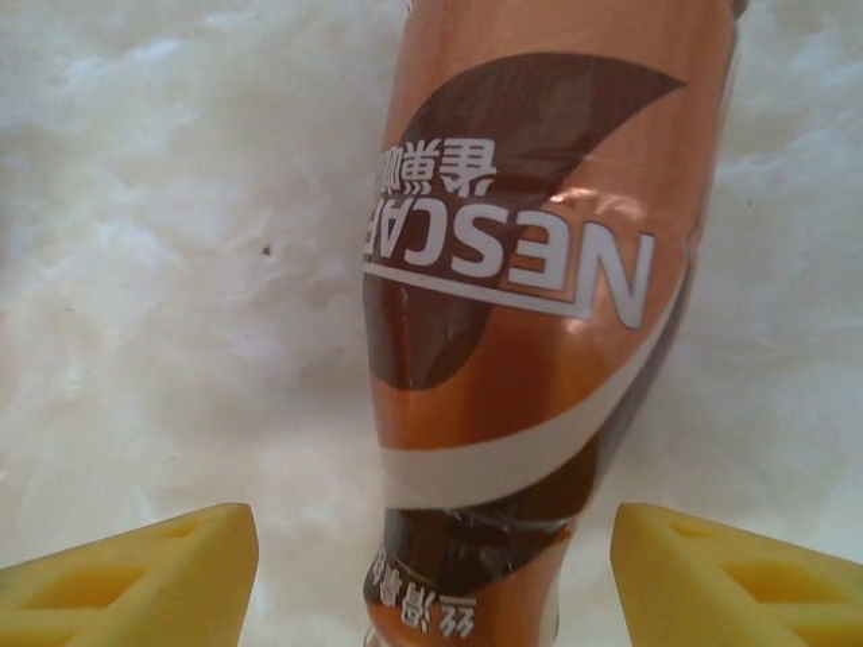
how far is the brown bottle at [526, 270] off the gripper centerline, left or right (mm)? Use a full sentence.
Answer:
The lateral shift required before the jaws line up with the brown bottle at [526, 270] is 12 mm to the right.
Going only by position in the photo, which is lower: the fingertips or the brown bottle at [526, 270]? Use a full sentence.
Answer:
In the photo, the fingertips appear lower than the brown bottle at [526, 270].
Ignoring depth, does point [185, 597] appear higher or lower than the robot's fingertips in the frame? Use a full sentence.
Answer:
In the frame, point [185, 597] appears lower than the robot's fingertips.
